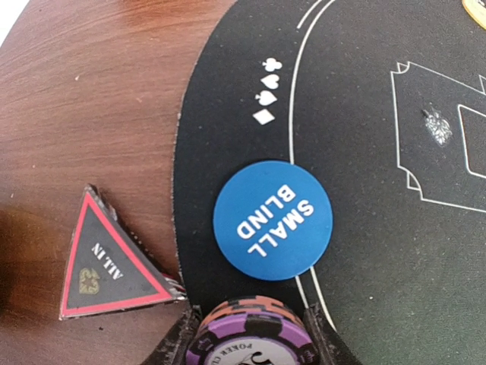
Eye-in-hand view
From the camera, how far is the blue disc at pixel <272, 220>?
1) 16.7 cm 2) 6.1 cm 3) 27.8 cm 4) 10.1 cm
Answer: 4) 10.1 cm
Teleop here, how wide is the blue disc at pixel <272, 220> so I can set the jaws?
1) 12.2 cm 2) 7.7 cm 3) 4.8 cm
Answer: 3) 4.8 cm
